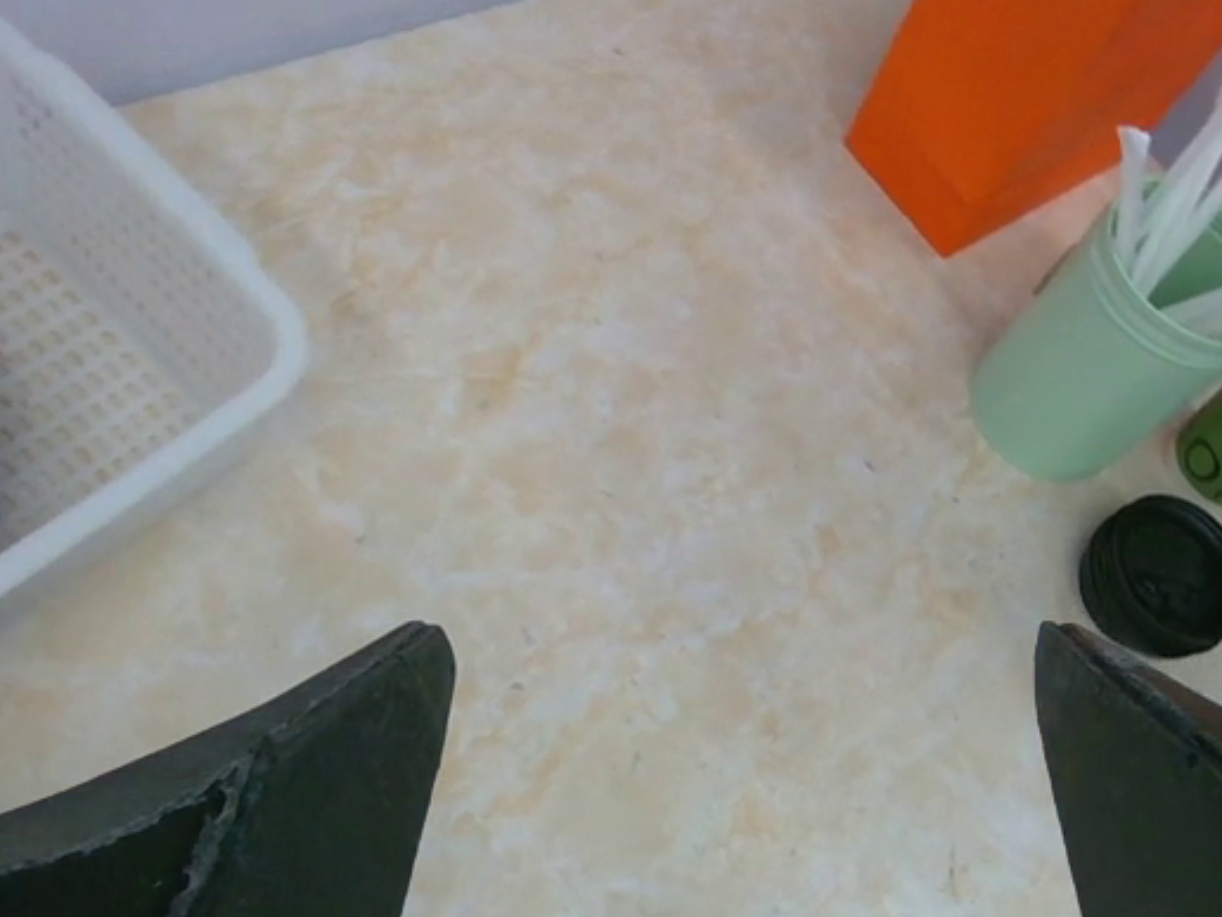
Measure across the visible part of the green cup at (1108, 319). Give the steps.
Physical span ≈ 9.9 cm
Opposite edges: (1057, 268), (1187, 399)
Span in the image = √((1187 - 1057)² + (399 - 268)²) = 185 px
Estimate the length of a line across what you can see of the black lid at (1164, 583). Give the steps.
Physical span ≈ 9.1 cm
Opposite edges: (1120, 509), (1204, 649)
Span in the image = √((1204 - 1120)² + (649 - 509)²) = 163 px
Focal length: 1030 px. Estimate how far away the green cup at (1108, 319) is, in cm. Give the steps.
Depth = focal length × physical span / span in the image = 1030 × 9.9 / 185 = 55.1 cm
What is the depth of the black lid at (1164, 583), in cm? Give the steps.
Depth = focal length × physical span / span in the image = 1030 × 9.1 / 163 = 57.5 cm
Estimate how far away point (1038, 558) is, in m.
0.612
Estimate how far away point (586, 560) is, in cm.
54.2
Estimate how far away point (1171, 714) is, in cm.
10.6
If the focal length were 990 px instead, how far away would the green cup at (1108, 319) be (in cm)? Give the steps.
Depth = focal length × physical span / span in the image = 990 × 9.9 / 185 = 53.0 cm
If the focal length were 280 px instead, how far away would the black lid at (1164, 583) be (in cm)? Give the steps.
Depth = focal length × physical span / span in the image = 280 × 9.1 / 163 = 15.6 cm
